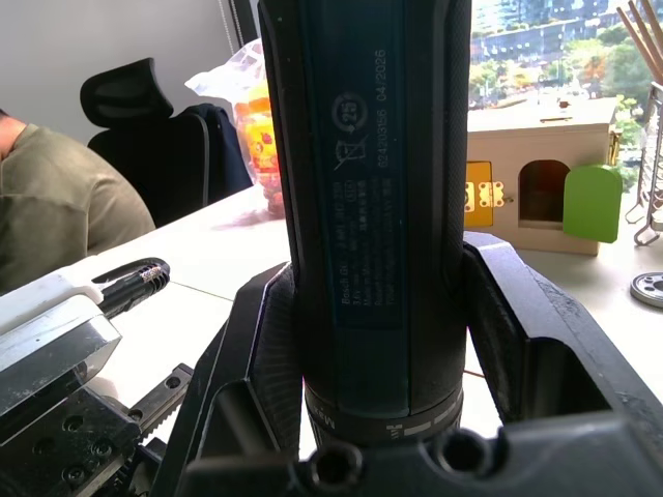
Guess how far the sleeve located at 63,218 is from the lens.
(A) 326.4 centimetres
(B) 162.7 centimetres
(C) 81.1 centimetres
(C) 81.1 centimetres
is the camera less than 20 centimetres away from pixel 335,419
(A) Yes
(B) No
(A) Yes
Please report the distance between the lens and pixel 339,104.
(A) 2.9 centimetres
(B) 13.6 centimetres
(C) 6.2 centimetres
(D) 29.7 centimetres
(C) 6.2 centimetres
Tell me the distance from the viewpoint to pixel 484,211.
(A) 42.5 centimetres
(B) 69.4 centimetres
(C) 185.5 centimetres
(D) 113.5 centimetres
(A) 42.5 centimetres
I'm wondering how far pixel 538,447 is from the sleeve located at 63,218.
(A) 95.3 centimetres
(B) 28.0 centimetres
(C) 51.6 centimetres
(A) 95.3 centimetres
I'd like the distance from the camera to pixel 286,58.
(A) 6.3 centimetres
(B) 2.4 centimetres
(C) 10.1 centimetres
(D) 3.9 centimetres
(A) 6.3 centimetres
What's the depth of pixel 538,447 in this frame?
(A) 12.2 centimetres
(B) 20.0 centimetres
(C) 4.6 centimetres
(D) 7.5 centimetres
(C) 4.6 centimetres
